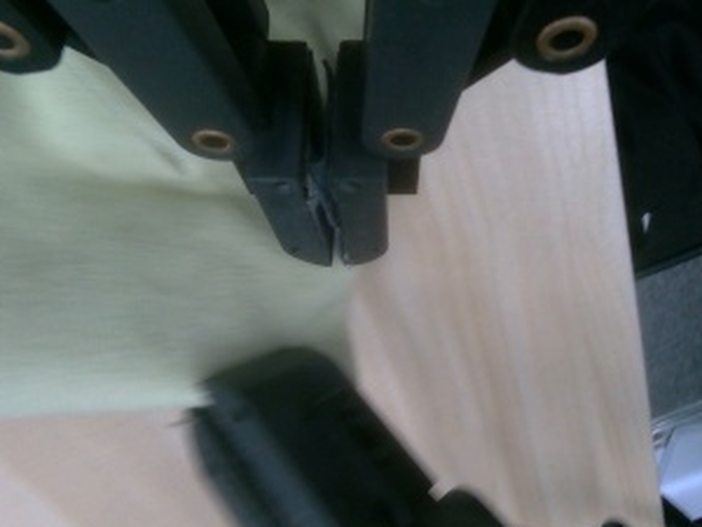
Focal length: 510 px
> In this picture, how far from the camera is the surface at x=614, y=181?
13.0 cm
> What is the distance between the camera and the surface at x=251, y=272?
10.1 cm
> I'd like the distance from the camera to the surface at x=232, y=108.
5.7 cm
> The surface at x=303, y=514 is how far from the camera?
8.1 cm
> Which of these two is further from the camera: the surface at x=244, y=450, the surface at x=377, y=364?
The surface at x=377, y=364
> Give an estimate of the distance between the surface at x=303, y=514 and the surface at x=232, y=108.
6.2 cm
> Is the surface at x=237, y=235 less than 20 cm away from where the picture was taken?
Yes
